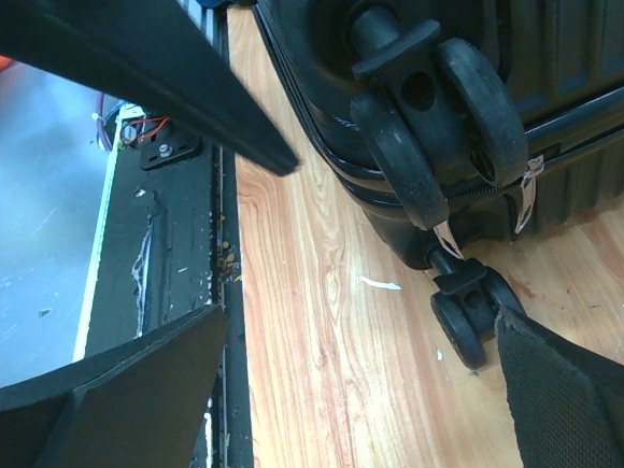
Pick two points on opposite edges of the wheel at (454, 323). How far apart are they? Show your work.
Actual size ≈ 5.0 cm
Edge pixels: (436, 292), (480, 367)
Size in pixels = √((480 − 436)² + (367 − 292)²) = 87 px
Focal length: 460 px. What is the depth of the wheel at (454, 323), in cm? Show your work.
Depth = focal length × actual size ÷ size in pixels = 460 × 5.0 ÷ 87 = 26.4 cm
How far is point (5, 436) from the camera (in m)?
0.063
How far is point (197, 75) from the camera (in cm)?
12.0
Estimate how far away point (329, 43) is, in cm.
16.8
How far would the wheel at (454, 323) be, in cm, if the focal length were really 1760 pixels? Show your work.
Depth = focal length × actual size ÷ size in pixels = 1760 × 5.0 ÷ 87 = 101.1 cm
